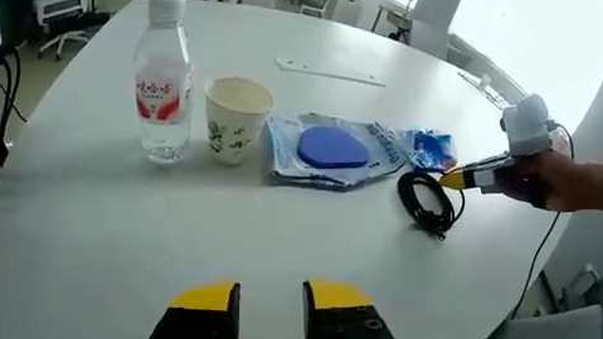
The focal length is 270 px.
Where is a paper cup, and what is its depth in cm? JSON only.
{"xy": [234, 117], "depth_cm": 25.0}
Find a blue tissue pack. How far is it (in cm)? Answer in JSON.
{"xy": [428, 146], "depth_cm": 41.9}
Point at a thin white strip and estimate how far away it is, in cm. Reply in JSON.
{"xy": [330, 69], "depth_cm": 58.5}
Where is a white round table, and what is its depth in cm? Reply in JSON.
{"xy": [113, 232], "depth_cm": 20.9}
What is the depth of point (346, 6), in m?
2.911
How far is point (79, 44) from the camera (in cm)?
191.7
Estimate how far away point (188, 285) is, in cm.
19.7
